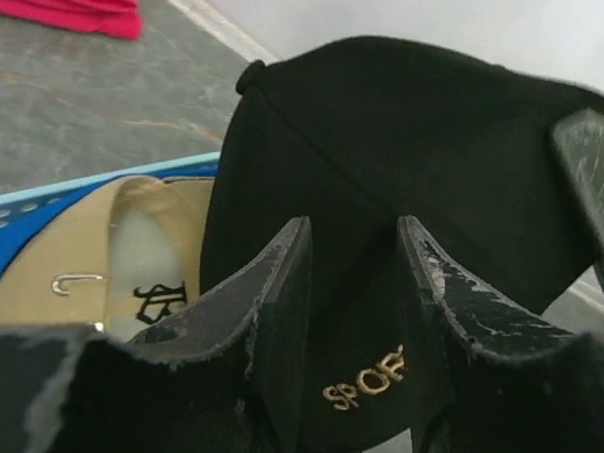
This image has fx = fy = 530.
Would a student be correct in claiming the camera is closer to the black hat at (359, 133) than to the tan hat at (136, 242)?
yes
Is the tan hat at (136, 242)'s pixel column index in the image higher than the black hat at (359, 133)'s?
no
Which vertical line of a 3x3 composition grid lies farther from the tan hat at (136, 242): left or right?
right
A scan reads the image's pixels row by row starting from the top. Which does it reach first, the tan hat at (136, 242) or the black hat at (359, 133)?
the black hat
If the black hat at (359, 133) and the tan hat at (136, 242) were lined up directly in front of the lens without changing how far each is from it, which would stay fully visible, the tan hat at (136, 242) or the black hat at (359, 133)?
the black hat
